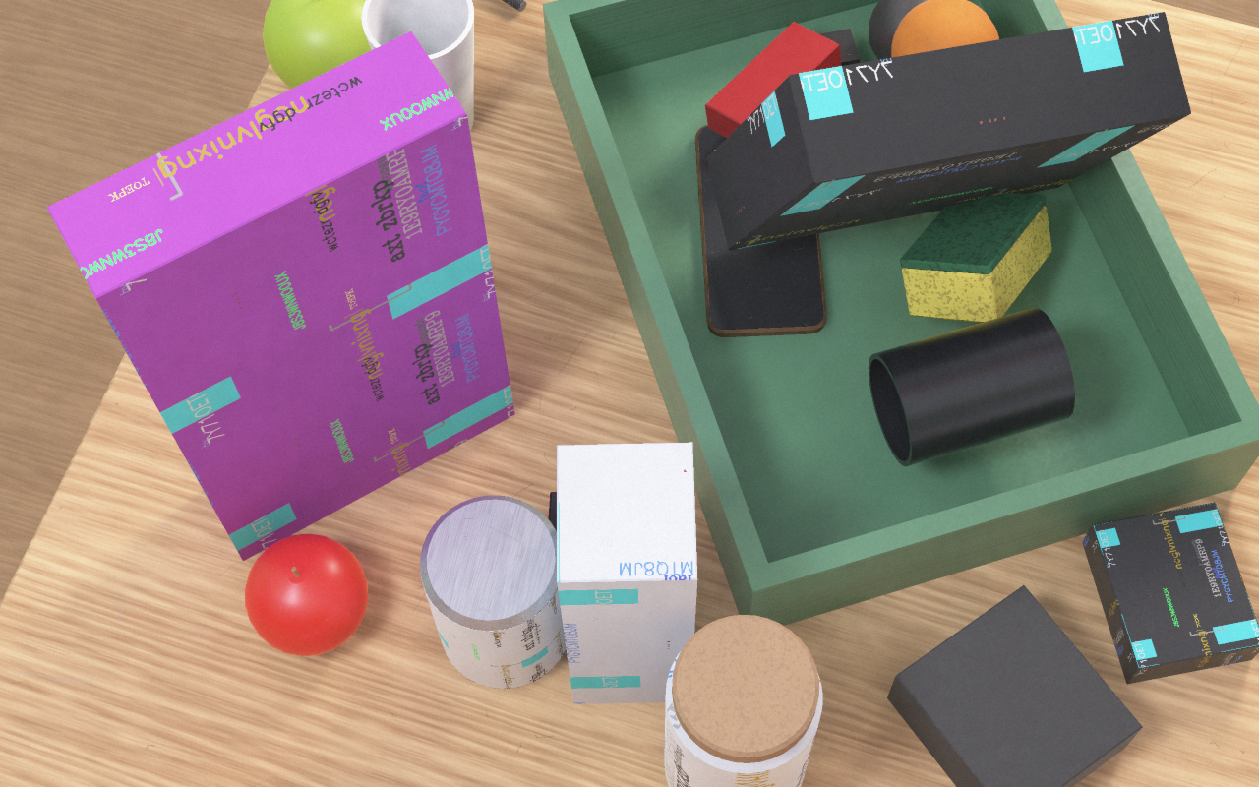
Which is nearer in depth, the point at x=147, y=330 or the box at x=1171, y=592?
the point at x=147, y=330
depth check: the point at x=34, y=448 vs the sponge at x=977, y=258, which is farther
the point at x=34, y=448
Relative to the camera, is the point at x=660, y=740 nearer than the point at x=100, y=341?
yes
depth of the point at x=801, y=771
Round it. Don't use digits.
ninety-six centimetres
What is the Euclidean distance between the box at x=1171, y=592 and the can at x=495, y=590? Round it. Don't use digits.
thirty-eight centimetres
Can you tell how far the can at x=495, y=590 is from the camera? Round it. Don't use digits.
ninety-six centimetres
